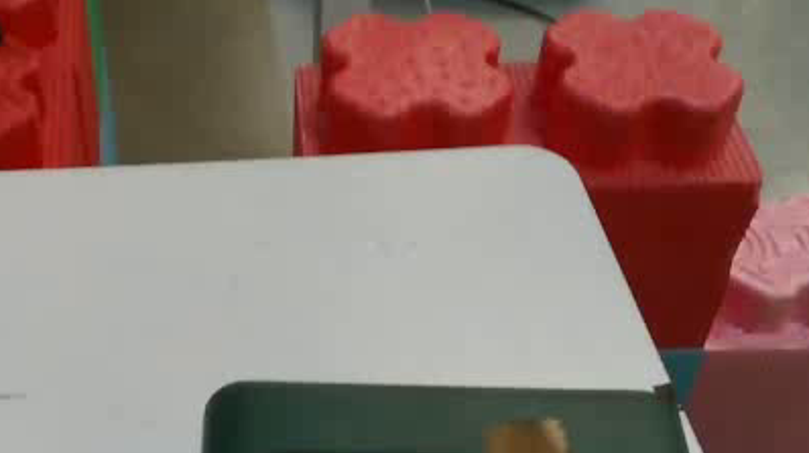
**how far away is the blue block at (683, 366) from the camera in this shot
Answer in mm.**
Approx. 951mm

